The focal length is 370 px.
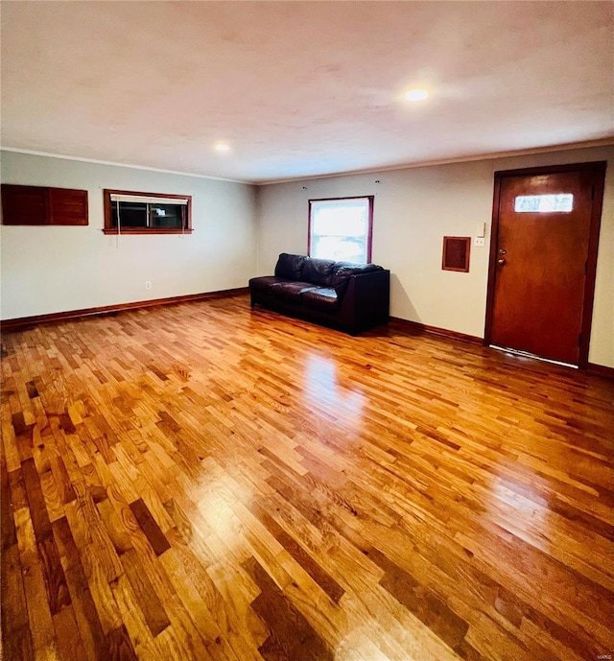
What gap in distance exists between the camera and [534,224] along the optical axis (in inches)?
163

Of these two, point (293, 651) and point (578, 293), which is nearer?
point (293, 651)

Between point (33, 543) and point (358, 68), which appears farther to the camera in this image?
point (358, 68)

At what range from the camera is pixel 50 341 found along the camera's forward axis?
4629 millimetres

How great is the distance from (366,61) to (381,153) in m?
2.60

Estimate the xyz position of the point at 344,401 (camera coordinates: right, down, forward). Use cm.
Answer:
(32, 61, 317)

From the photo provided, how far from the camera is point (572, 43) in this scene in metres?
1.83

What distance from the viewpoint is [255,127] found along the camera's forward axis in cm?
343

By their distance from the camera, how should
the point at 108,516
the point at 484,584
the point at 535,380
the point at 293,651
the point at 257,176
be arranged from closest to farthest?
the point at 293,651
the point at 484,584
the point at 108,516
the point at 535,380
the point at 257,176

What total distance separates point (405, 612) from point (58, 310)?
19.5ft

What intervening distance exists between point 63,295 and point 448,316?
221 inches

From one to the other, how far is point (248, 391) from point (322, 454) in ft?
3.64

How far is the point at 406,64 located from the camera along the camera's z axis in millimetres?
2068

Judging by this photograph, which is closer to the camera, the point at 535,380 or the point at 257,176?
the point at 535,380

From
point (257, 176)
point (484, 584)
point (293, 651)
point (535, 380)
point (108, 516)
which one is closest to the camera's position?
point (293, 651)

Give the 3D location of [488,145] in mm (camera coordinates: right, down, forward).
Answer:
(1937, -1973, 3947)

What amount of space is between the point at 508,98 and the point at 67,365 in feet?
14.9

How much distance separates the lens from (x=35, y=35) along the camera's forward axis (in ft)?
6.13

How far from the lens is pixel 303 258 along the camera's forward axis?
6.53 metres

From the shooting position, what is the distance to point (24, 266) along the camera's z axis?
5.11 metres

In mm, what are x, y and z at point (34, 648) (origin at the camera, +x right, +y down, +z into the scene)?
(-955, 1111, 1296)

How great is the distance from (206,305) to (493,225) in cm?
479

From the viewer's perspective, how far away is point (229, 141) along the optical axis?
13.2 ft
